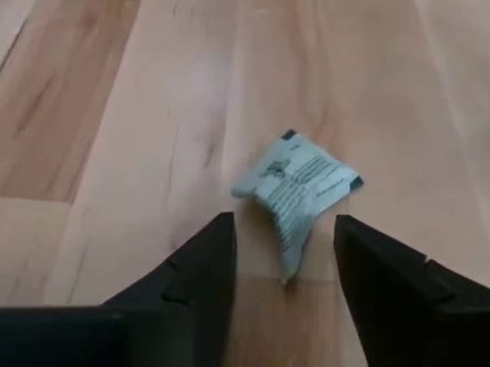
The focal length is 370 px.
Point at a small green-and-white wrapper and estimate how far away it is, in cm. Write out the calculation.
Location: (297, 181)
Endpoints: (247, 172), (313, 221)
Apparent size = sqrt((313 - 247)^2 + (221 - 172)^2) = 82 px
Actual size: about 2.7 cm
Distance from the camera = focal length * actual size / apparent size = 370 * 2.7 / 82 = 12.2 cm
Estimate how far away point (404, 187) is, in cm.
12.8
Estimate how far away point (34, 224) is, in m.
0.108
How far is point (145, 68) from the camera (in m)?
0.145
